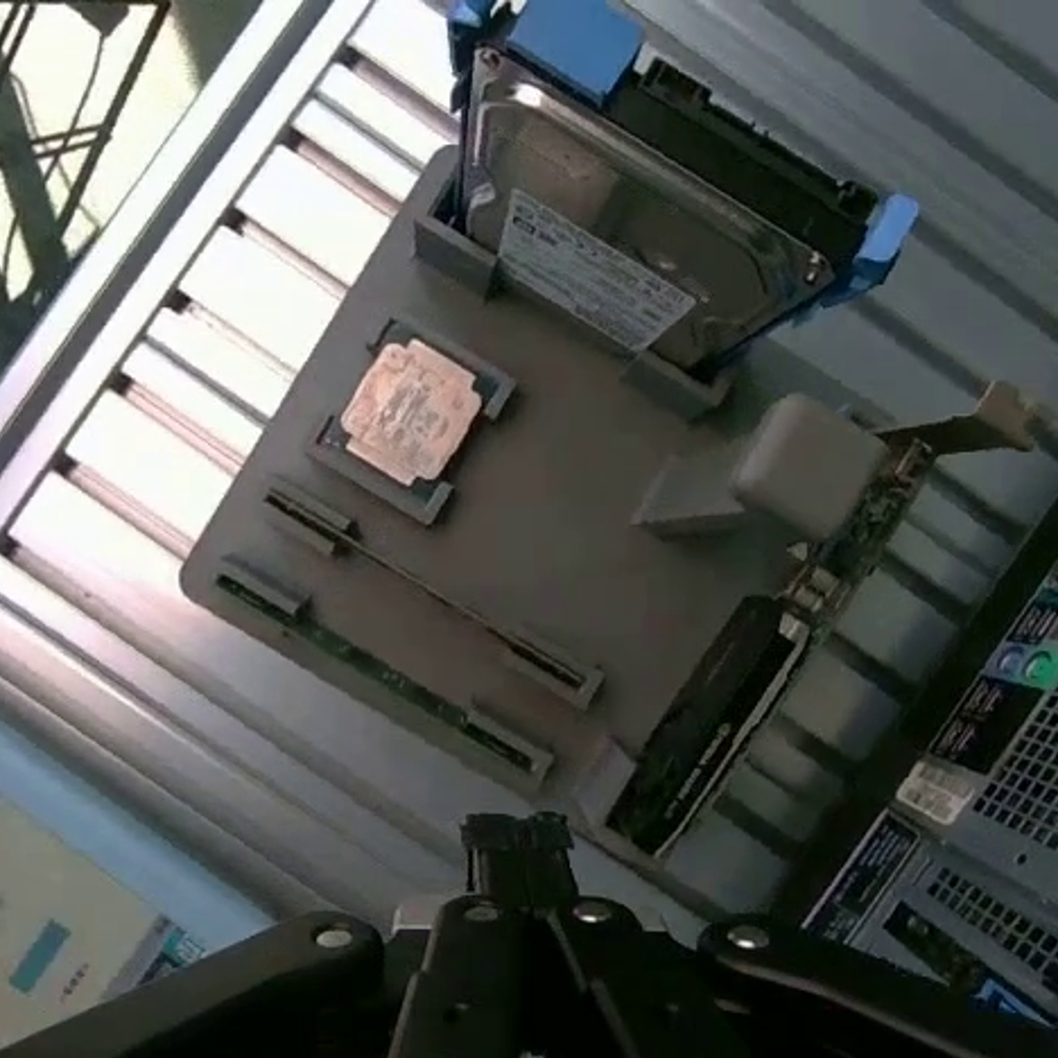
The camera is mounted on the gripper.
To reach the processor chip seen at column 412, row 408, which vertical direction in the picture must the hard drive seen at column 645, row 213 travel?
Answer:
Down
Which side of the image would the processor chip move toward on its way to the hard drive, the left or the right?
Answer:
Right
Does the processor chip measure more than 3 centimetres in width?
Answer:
Yes
